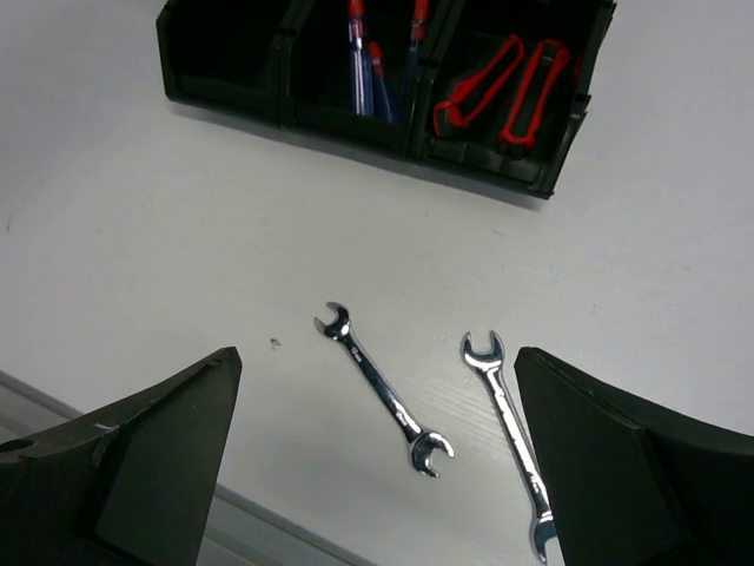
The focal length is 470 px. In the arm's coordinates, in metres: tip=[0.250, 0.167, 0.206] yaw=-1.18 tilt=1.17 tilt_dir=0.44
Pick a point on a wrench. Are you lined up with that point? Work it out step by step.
Wrench: pixel (425, 441)
Spot straight below the gripper: (413, 407)
Offset right in the picture ≈ 0.009 m
Offset up in the picture ≈ -0.024 m
Picture right, in the arm's axes = (cos(yaw), sin(yaw)) = (cos(-1.18), sin(-1.18)) = (0.381, -0.925)
Picture up, in the arm's axes = (-sin(yaw), cos(yaw)) = (0.925, 0.381)
Move = offset right × picture right + offset up × picture up = 0.009 × (0.381, -0.925) + (-0.024) × (0.925, 0.381) = (-0.019, -0.017) m
Goal = tip + move = (0.250, 0.167) + (-0.019, -0.017) = (0.231, 0.150) m
Length of the move = √((-0.019)² + (-0.017)²) = 0.025 m
Lined up (within 0.02 m)? 0.025 ≥ 0.02, so no
